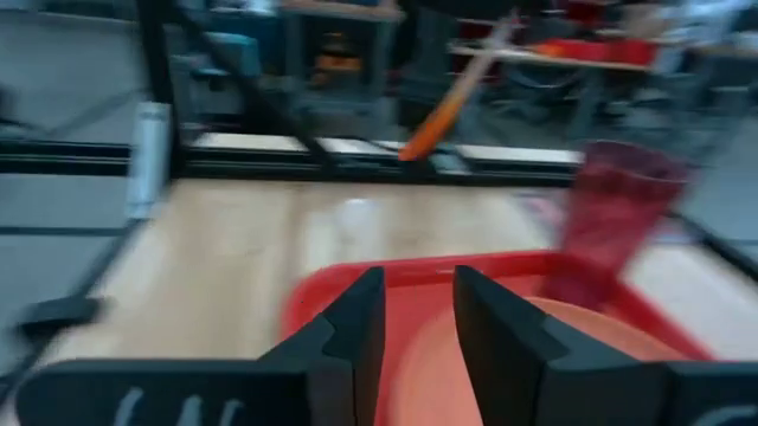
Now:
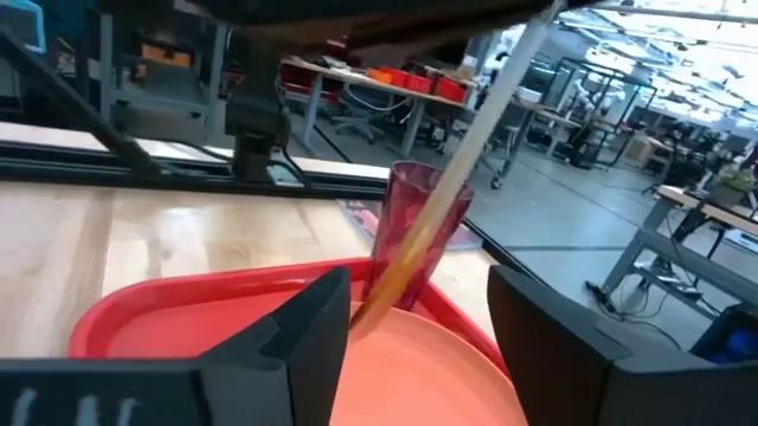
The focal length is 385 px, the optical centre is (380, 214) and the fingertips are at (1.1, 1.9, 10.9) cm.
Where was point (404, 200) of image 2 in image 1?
[602, 187]
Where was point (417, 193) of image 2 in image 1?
[619, 179]
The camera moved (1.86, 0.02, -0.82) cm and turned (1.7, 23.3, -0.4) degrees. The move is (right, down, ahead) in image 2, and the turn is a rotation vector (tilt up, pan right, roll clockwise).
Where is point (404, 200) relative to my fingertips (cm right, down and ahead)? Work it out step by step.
In image 1: (602, 187)
Lens distortion: small, but the parallax is too slight for a reliable depth
Depth ≈ 36.4 cm
Right of the camera = (x - centre x) · depth / focal length = (404 - 380) · 36.4 / 385 = 2.3 cm
Down from the camera = (y - centre y) · depth / focal length = (200 - 214) · 36.4 / 385 = -1.3 cm
Offset = (right, down, depth) - fingertips = (2.3, -1.3, 36.4) - (1.1, 1.9, 10.9) = (1.2, -3.2, 25.5) cm
If I closed now, would that point be between the fingertips? no
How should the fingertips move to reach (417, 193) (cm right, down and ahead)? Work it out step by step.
In image 1: (619, 179)
Lens distortion: small, but the parallax is too slight for a reliable depth
Depth ≈ 35.6 cm
Right of the camera = (x - centre x) · depth / focal length = (417 - 380) · 35.6 / 385 = 3.4 cm
Down from the camera = (y - centre y) · depth / focal length = (193 - 214) · 35.6 / 385 = -1.9 cm
Offset = (right, down, depth) - fingertips = (3.4, -1.9, 35.6) - (1.1, 1.9, 10.9) = (2.3, -3.8, 24.7) cm
If I closed now, would that point be between the fingertips? no
